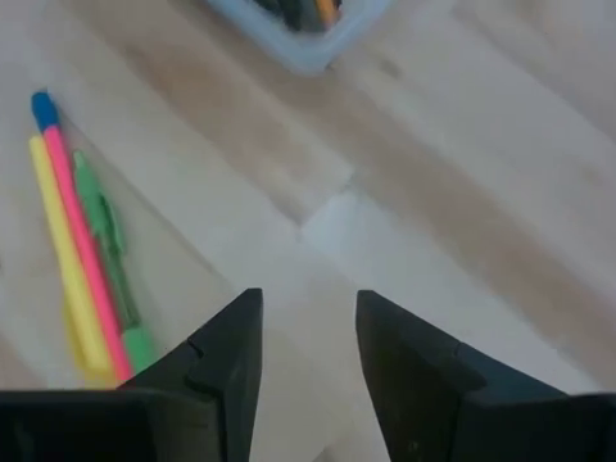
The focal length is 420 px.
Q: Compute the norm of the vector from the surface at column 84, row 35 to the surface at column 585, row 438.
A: Going straight from the surface at column 84, row 35 to the surface at column 585, row 438 covers 11.0 in.
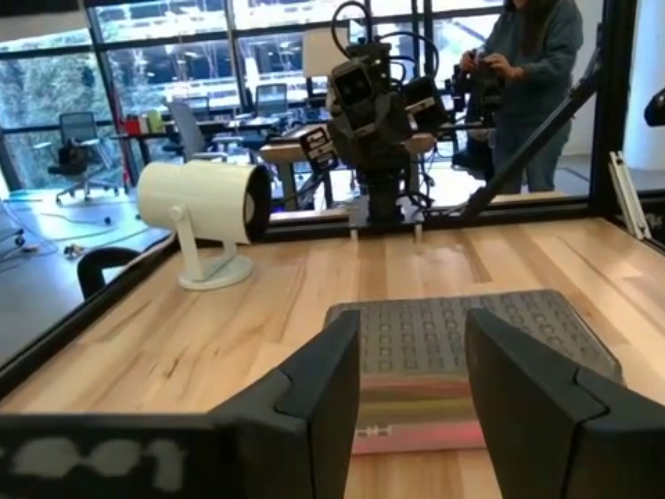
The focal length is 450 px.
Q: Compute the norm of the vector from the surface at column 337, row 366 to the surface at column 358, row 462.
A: Going straight from the surface at column 337, row 366 to the surface at column 358, row 462 covers 10.4 in.
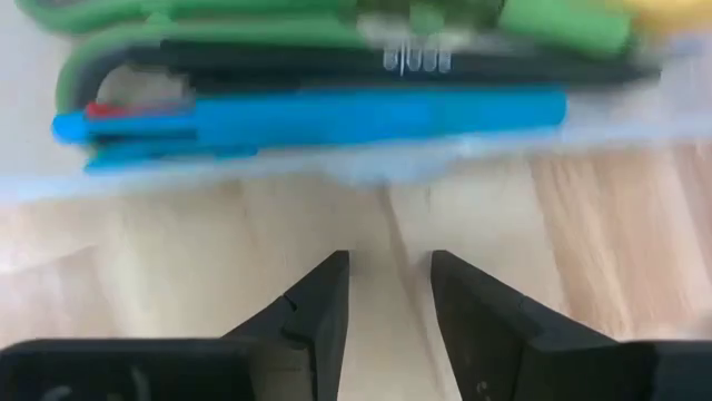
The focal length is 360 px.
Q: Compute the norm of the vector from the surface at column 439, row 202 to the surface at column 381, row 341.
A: Going straight from the surface at column 439, row 202 to the surface at column 381, row 341 covers 1.9 in.
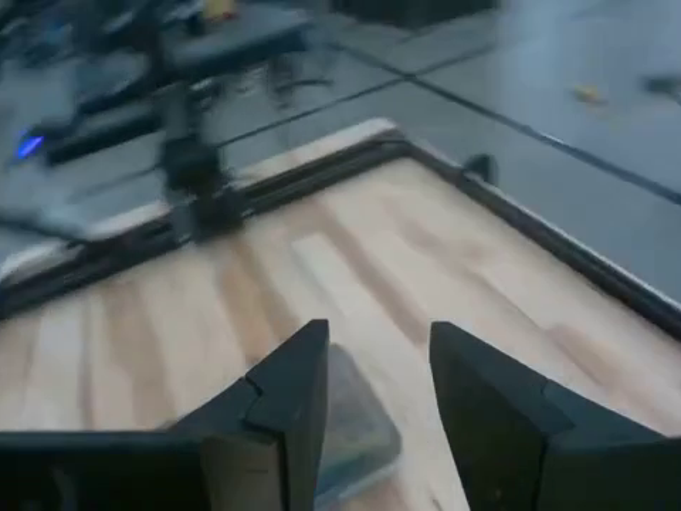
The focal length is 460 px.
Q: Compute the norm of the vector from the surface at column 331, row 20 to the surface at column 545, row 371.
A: Going straight from the surface at column 331, row 20 to the surface at column 545, row 371 covers 186.3 in.
